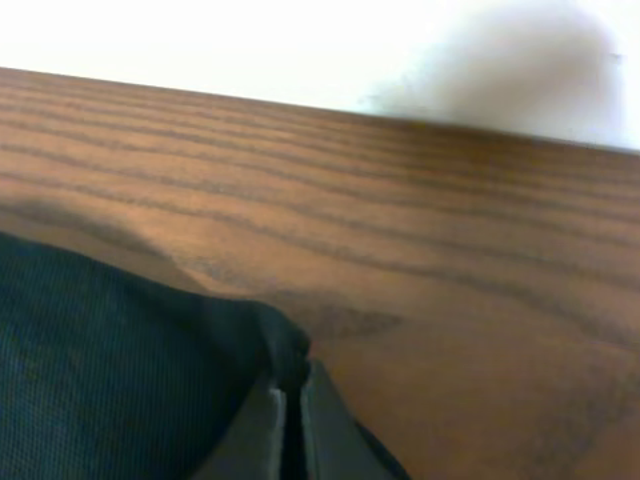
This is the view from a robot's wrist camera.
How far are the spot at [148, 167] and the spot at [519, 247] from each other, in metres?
0.113 metres
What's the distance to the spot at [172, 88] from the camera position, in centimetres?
14.2 centimetres
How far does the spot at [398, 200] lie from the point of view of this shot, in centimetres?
13.0 centimetres
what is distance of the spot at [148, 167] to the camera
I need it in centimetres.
13.1 centimetres
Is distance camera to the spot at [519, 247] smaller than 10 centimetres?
no
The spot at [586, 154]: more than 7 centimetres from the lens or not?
yes
